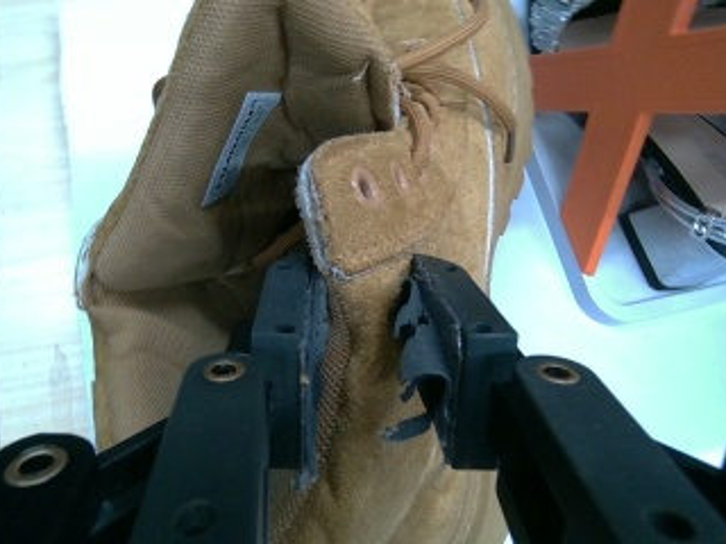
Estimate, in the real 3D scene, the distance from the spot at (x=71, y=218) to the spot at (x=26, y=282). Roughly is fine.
~42 mm
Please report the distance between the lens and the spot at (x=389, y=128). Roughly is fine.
~112 mm
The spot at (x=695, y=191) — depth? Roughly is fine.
~257 mm
